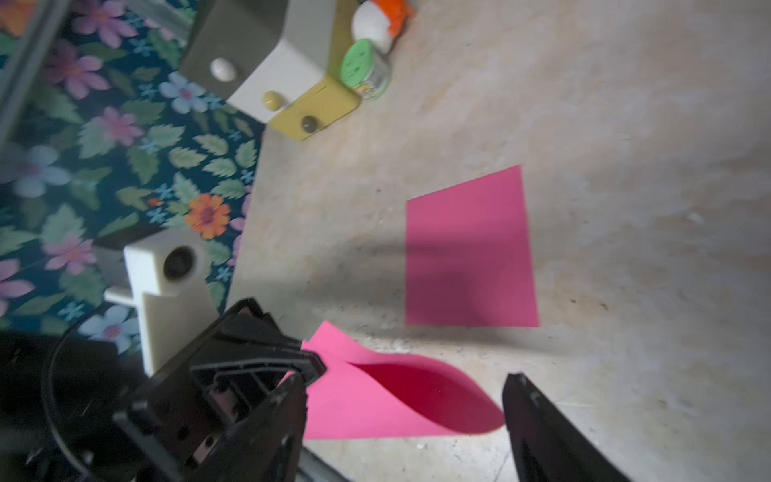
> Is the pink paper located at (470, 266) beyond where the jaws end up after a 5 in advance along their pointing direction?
yes
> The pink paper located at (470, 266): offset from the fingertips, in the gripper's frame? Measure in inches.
Go 2.8 in to the right, 2.5 in down and 6.8 in forward.
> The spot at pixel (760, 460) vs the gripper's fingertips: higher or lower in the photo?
The spot at pixel (760, 460) is lower in the photo.
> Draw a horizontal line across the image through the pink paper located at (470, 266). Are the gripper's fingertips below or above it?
The gripper's fingertips appear below the pink paper located at (470, 266) in the image.
